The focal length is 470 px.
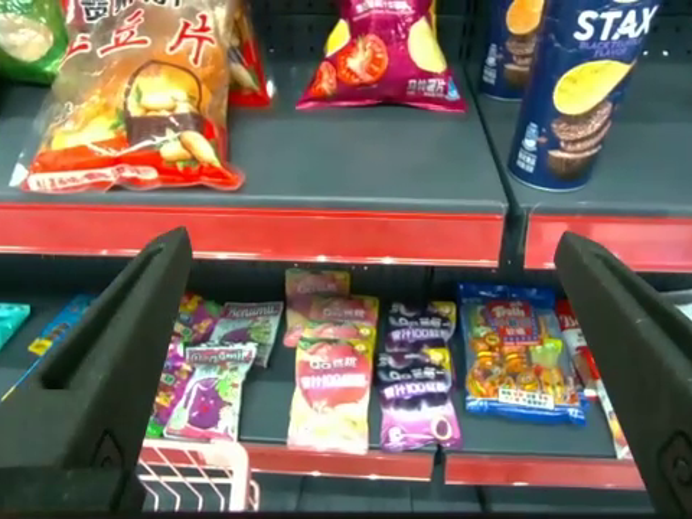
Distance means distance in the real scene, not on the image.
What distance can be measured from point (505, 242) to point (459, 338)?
1.313 ft

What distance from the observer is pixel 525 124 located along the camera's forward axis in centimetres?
35.5

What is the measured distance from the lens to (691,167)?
15.42 inches

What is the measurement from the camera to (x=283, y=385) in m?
0.709

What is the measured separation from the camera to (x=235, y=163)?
1.311ft

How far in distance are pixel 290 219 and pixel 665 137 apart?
0.346m

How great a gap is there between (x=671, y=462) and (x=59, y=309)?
92.3cm

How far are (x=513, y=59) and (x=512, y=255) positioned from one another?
0.217 metres

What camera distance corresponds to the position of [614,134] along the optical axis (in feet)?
1.418

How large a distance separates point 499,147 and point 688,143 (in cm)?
16.7

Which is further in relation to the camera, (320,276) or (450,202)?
(320,276)

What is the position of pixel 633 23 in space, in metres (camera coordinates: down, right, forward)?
(-0.142, 0.173, 0.290)

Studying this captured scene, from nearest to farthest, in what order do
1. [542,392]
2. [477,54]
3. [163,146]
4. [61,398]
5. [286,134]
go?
[61,398] → [163,146] → [286,134] → [477,54] → [542,392]

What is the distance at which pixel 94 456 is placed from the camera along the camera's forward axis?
0.073m

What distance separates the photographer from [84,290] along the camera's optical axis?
84.2cm

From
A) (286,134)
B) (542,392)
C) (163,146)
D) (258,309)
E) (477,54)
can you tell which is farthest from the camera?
(258,309)

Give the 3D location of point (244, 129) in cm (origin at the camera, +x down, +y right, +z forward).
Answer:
(-12.2, -9.6, 44.5)

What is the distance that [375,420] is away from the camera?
2.148 ft

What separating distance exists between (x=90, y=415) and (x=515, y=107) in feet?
1.596

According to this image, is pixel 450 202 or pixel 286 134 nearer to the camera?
pixel 450 202

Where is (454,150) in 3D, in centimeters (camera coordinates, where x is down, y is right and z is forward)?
(-9.4, 9.4, 41.4)

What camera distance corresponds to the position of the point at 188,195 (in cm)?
36.5

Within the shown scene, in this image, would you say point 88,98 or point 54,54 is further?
point 54,54
